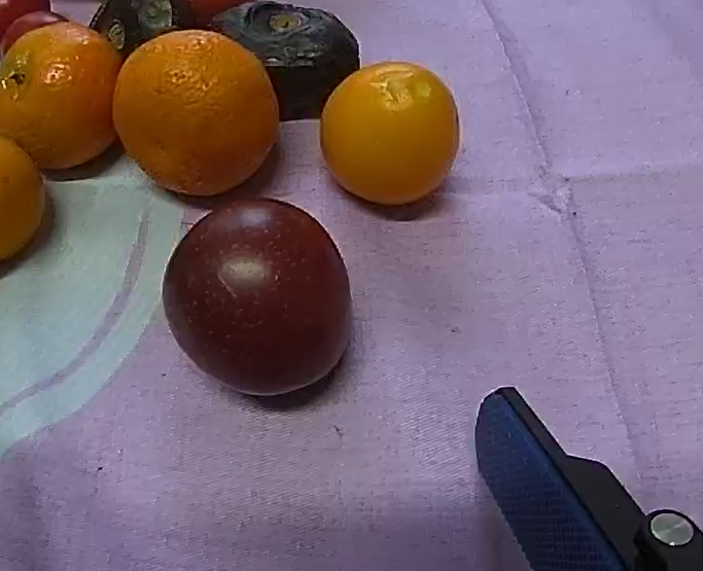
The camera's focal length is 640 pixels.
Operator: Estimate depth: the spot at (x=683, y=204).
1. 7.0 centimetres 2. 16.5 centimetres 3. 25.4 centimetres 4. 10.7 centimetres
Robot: 2
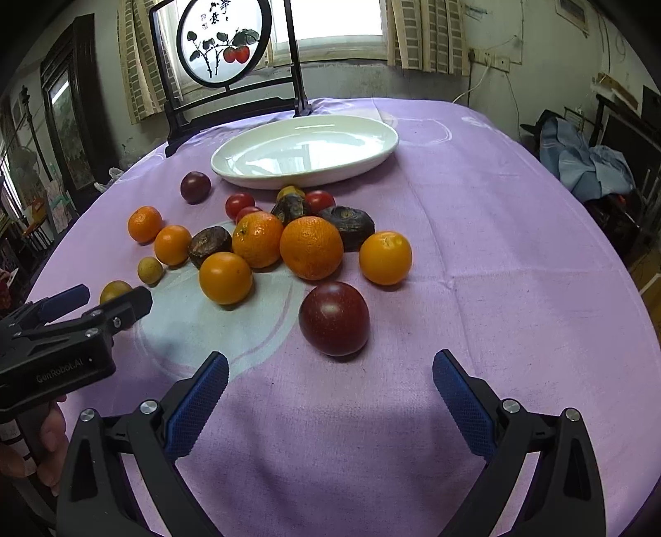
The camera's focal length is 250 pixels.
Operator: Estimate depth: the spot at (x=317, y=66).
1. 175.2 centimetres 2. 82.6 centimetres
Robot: 2
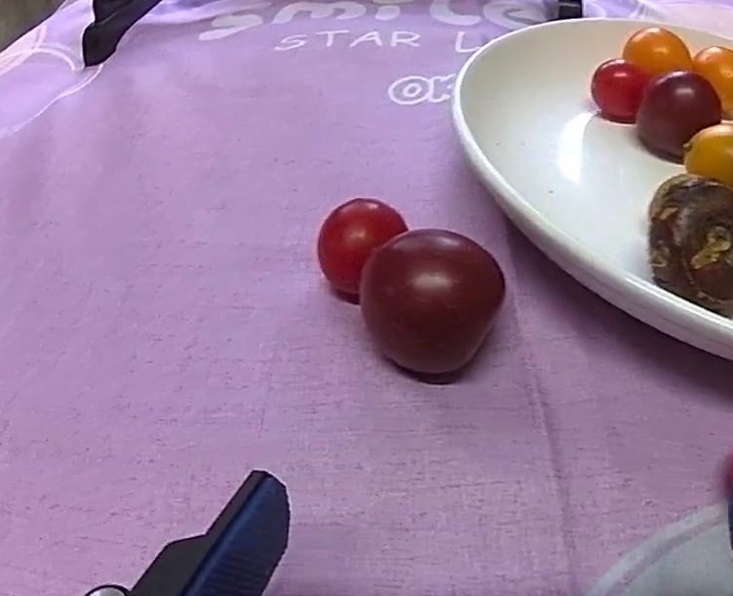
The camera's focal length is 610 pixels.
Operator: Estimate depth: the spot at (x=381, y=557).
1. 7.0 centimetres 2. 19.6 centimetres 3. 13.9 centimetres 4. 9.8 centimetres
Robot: 3
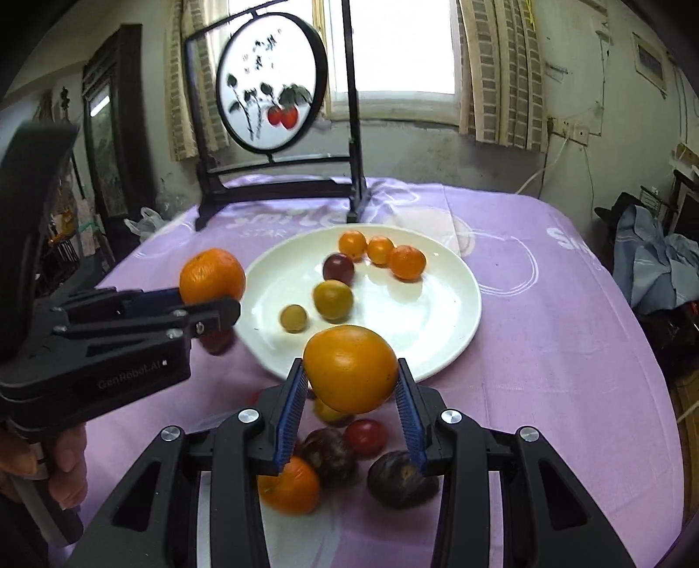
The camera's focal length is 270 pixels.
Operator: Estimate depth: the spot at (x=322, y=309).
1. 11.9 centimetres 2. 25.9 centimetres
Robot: 2
